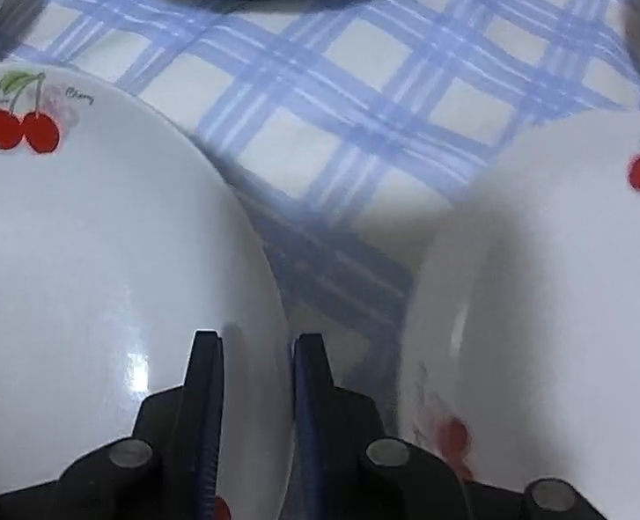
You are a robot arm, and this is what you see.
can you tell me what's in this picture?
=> a black gripper reaches toward two white dishes with red cherry designs on a blue and white checked cloth.
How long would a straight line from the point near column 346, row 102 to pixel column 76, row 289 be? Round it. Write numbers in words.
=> Twelve centimetres.
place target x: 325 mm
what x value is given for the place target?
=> the place target's x value is 325 mm.
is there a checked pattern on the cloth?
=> yes, it's checked
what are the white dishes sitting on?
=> the white dishes are on a checked cloth.
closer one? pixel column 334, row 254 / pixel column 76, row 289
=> Pixel column 76, row 289.
